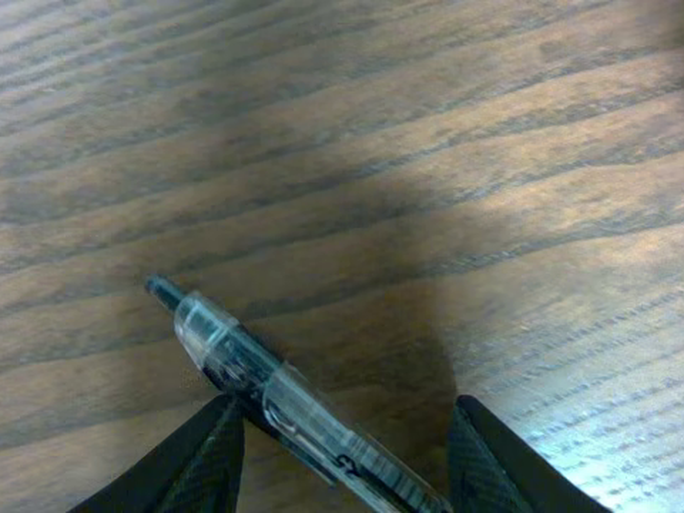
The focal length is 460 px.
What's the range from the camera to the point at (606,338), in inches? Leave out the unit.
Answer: 3.8
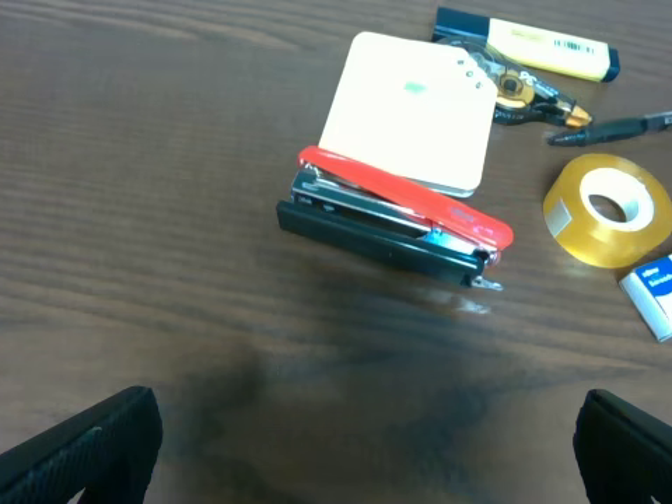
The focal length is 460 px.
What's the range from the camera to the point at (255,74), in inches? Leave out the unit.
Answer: 10.3
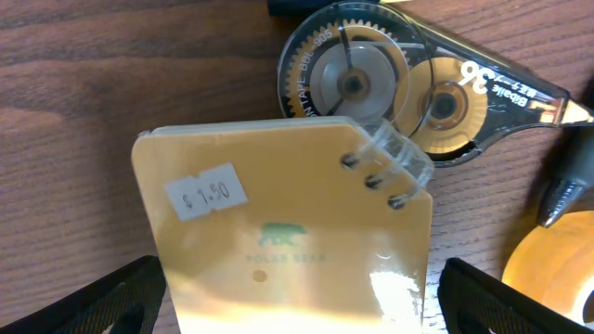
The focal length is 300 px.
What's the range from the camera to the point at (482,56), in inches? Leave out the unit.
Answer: 3.4
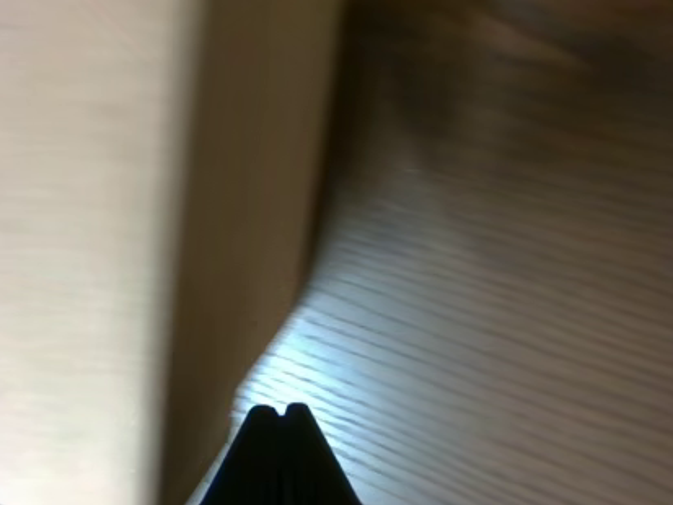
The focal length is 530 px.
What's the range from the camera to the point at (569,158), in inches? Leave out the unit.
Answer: 5.9
